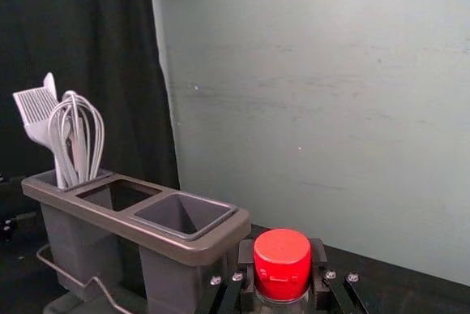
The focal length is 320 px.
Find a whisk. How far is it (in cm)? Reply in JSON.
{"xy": [82, 137], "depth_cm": 31.9}
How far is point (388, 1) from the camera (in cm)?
59.9
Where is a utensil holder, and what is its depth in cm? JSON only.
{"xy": [211, 250], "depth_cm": 19.5}
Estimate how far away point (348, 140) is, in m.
0.705
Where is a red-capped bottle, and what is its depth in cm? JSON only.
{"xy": [283, 265], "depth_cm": 13.4}
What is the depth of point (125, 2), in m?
0.840
